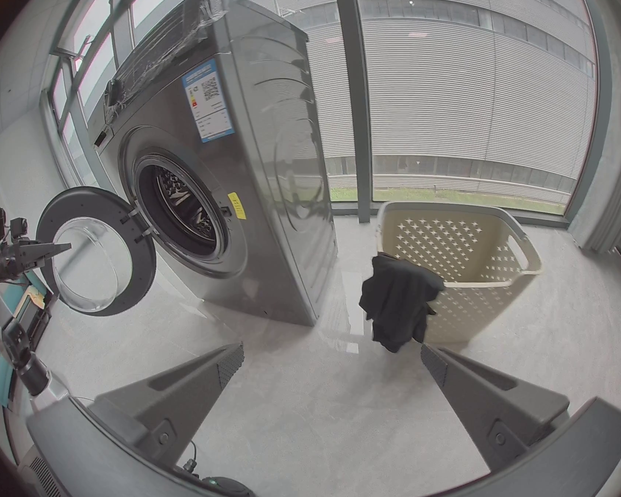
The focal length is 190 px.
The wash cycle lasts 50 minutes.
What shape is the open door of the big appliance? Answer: Round
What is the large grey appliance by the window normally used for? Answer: Washing clothes
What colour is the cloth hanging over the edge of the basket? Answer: The cloth is black.
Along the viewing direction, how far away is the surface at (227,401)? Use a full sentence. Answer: Seen from the camera, the surface at (227,401) lies at a depth of 481 millimetres.
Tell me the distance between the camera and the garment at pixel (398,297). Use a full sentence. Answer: The distance between the lens and the garment at pixel (398,297) is 319 millimetres.
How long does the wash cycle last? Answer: The wash cycle lasts 50 minutes.
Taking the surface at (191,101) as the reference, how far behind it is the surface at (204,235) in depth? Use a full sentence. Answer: The additional distance from the camera to the surface at (204,235), beyond the surface at (191,101), is 383 millimetres.
